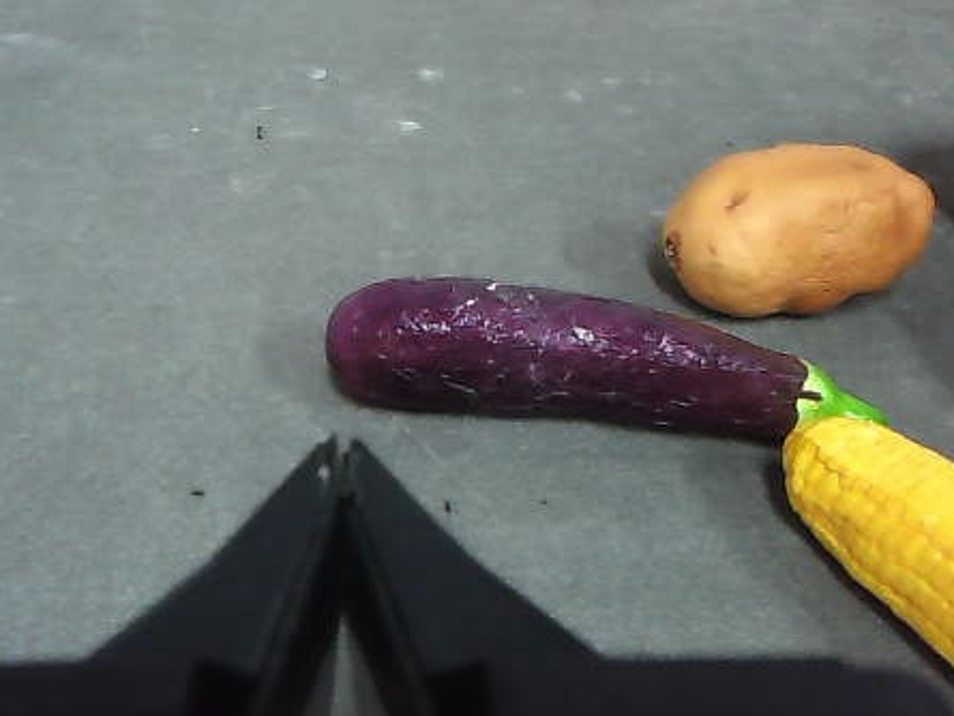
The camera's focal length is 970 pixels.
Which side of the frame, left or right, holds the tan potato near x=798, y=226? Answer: right
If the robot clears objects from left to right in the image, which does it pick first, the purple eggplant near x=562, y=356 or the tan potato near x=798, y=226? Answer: the purple eggplant
